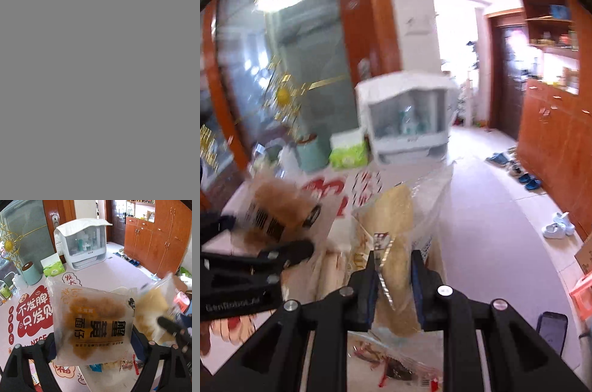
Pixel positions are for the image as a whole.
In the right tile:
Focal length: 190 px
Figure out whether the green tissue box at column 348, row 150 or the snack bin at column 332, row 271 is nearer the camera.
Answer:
snack bin
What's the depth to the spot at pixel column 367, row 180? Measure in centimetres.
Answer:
58
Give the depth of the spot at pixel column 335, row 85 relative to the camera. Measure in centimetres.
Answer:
59
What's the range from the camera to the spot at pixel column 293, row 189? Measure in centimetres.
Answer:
14
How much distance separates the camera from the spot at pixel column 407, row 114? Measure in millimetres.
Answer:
520
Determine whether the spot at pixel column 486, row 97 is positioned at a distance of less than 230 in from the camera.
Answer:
Yes.
